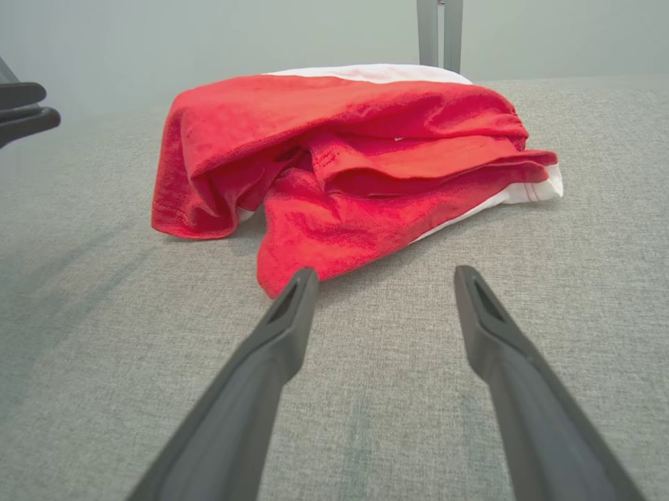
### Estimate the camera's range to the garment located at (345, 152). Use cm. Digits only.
17.9

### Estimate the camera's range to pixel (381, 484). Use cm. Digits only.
13.9

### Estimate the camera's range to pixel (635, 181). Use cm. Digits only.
20.5

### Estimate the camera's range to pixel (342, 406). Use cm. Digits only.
16.1

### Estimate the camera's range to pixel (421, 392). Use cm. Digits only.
15.5

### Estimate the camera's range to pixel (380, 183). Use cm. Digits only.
18.3

